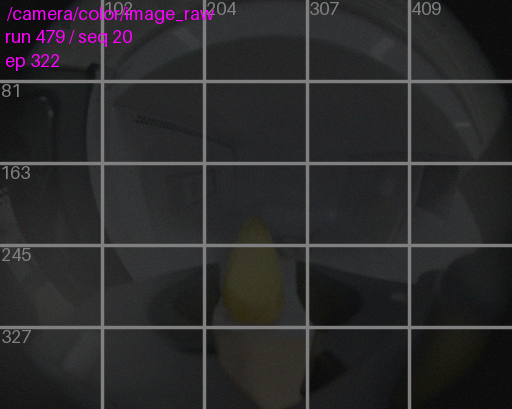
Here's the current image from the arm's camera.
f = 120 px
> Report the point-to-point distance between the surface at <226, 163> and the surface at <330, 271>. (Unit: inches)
Looks like 10.3 inches.
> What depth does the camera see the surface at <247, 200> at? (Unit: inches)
Maybe 12.4 inches.
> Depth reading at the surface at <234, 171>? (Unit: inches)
It's about 11.3 inches away.
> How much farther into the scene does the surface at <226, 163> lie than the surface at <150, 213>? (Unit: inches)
Roughly 6.8 inches farther from the camera.
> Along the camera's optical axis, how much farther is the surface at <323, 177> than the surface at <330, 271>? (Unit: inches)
8.2 inches behind.
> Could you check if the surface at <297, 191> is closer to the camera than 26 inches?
yes
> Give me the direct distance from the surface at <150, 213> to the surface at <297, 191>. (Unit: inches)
approx 11.4 inches
